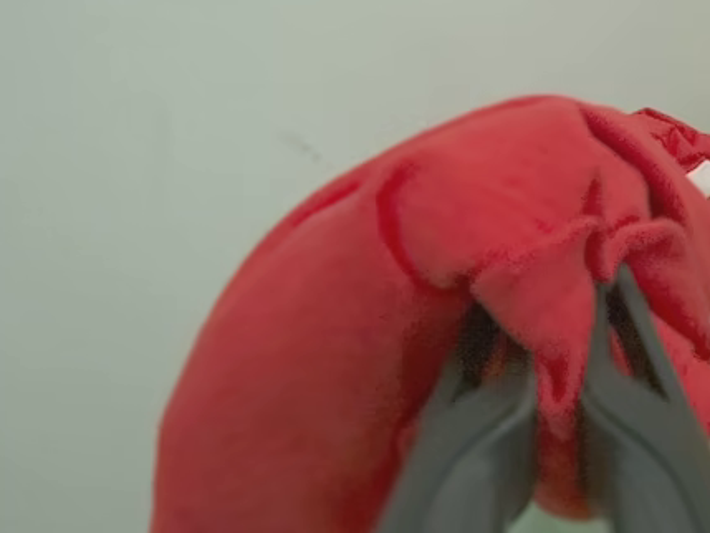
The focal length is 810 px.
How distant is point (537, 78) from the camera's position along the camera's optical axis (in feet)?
2.637

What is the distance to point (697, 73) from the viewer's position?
93.5 cm

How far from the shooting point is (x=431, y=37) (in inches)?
28.42

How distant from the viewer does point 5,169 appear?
1.913ft

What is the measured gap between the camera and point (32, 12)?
22.07 inches

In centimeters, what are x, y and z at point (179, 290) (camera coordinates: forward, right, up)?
(67.4, -13.2, -1.8)

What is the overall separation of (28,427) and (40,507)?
0.067 meters

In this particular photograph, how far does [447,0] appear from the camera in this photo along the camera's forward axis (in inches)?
28.30

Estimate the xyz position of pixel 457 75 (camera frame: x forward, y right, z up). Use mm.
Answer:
(751, 95, 179)

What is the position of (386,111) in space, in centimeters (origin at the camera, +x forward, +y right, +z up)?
(72.1, 2.8, 13.7)

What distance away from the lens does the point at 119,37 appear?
1.941 ft

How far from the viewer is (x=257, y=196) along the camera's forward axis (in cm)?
68.3

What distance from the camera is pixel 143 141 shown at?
2.043 feet
